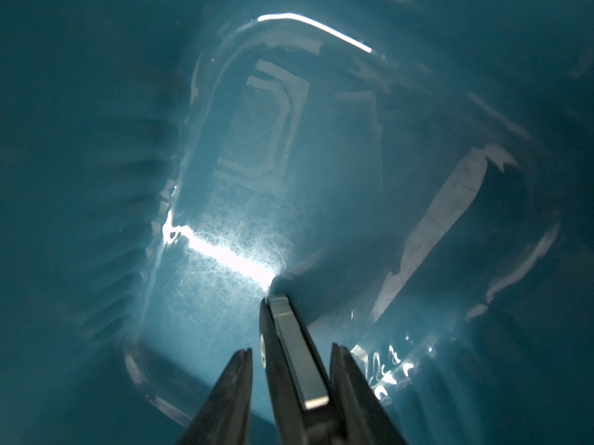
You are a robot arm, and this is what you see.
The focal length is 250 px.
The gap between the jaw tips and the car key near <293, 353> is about 1.0 centimetres.
